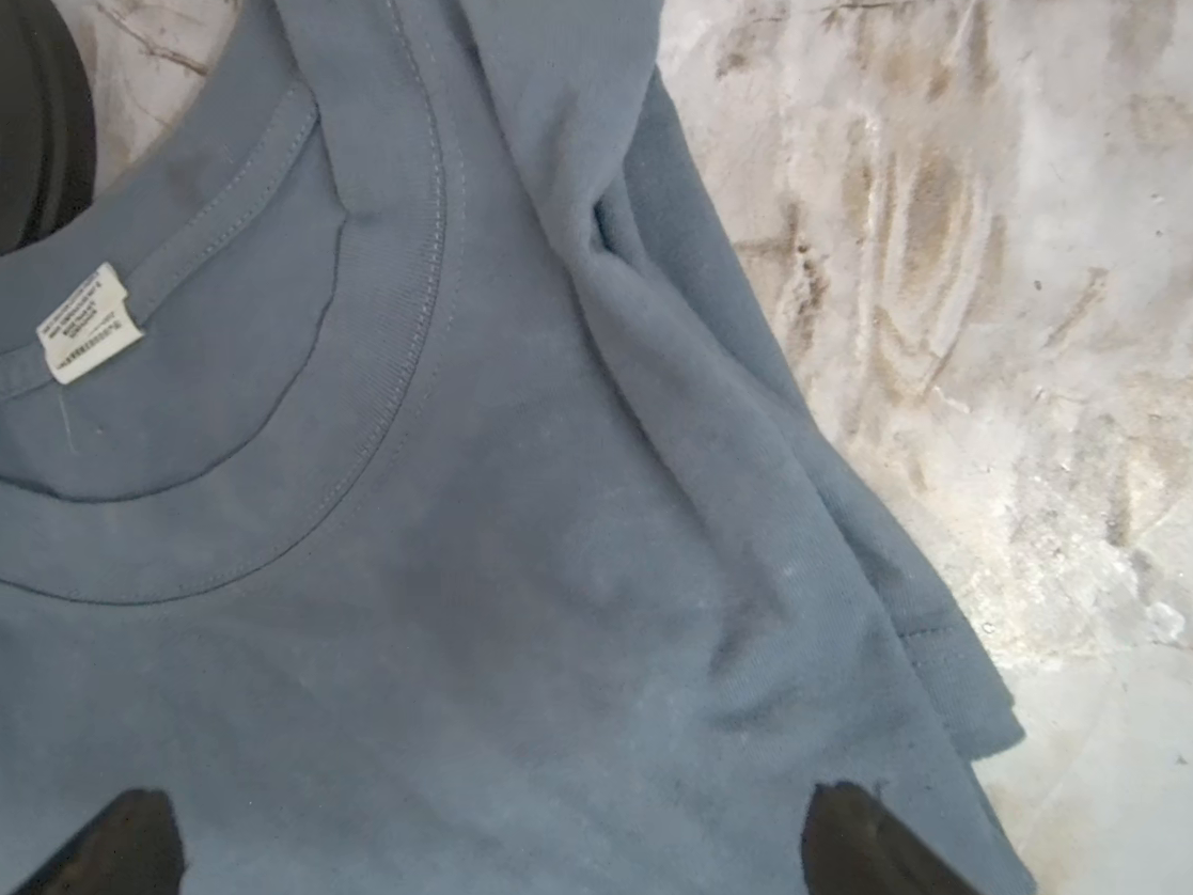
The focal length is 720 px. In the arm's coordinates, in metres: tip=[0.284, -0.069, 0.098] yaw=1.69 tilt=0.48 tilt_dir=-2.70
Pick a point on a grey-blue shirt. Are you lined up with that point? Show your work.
Grey-blue shirt: at (373, 581)
Where the gripper would land: (549, 640)
Gap right in the image ≈ -0.042 m
Gap up in the image ≈ 0.011 m
Image right, in the arm's axes = (cos(yaw), sin(yaw)) = (cos(1.69), sin(1.69)) = (-0.119, 0.993)
Image up, in the arm's axes = (-sin(yaw), cos(yaw)) = (-0.993, -0.119)
Move = gap right · image right + gap up · image up = -0.042 · (-0.119, 0.993) + 0.011 · (-0.993, -0.119) = (-0.006, -0.043) m
Target = tip + move = (0.284, -0.069) + (-0.006, -0.043) = (0.278, -0.112) m
Distance to move = √((-0.006)² + (-0.043)²) = 0.043 m
Lined up (within 0.02 m)? 0.043 ≥ 0.02, so no
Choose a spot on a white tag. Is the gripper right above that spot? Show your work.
White tag: at (84, 319)
Where the gripper would land: (549, 640)
Gap right in the image ≈ -0.111 m
Gap up in the image ≈ 0.071 m
Image right, in the arm's axes = (cos(yaw), sin(yaw)) = (cos(1.69), sin(1.69)) = (-0.119, 0.993)
Image up, in the arm's axes = (-sin(yaw), cos(yaw)) = (-0.993, -0.119)
Move = gap right · image right + gap up · image up = -0.111 · (-0.119, 0.993) + 0.071 · (-0.993, -0.119) = (-0.057, -0.119) m
Target = tip + move = (0.284, -0.069) + (-0.057, -0.119) = (0.227, -0.188) m
Distance to move = √((-0.057)² + (-0.119)²) = 0.132 m
Lined up (within 0.02 m)? 0.132 ≥ 0.02, so no
